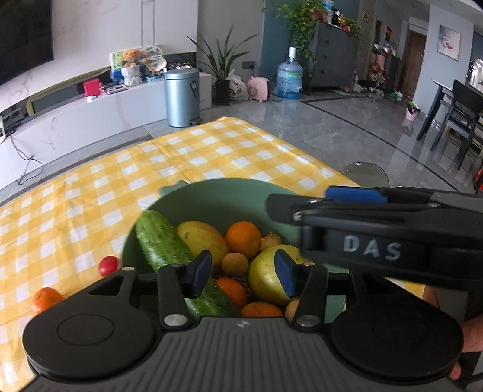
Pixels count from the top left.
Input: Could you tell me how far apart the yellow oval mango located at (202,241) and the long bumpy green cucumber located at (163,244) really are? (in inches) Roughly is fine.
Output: 2 inches
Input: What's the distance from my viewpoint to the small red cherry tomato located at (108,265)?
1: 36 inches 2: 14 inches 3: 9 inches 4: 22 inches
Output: 3
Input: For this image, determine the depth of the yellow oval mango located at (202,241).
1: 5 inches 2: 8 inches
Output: 2
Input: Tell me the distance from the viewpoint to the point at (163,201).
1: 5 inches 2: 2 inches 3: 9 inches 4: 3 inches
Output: 3
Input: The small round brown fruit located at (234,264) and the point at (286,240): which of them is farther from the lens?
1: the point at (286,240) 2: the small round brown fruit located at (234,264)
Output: 1
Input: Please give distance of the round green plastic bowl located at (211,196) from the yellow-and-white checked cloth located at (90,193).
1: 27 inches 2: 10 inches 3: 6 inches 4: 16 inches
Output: 2
